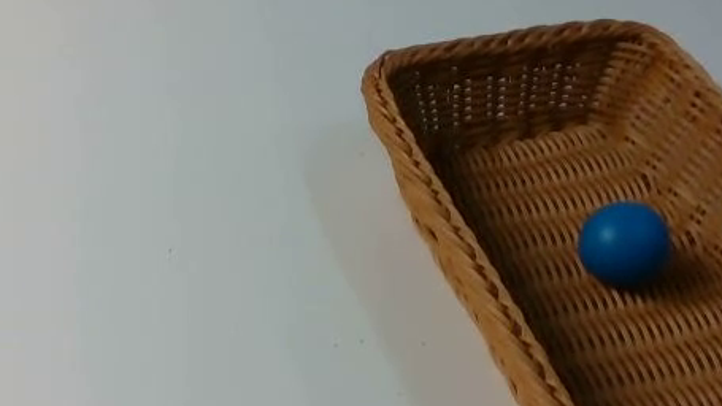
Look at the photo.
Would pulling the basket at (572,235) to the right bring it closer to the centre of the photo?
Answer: no
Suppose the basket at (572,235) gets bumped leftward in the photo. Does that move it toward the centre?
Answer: yes
